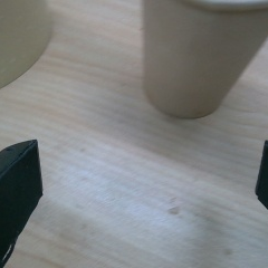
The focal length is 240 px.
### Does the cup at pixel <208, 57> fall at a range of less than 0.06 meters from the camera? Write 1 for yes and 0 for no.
0

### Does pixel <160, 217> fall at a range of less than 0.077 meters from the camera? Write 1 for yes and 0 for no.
0

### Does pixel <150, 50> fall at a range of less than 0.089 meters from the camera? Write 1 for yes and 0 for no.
0

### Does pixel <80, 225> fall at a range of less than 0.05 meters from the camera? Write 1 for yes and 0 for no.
0

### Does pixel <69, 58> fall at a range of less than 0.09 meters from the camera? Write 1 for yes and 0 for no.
0

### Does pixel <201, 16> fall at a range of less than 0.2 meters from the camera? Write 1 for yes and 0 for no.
1

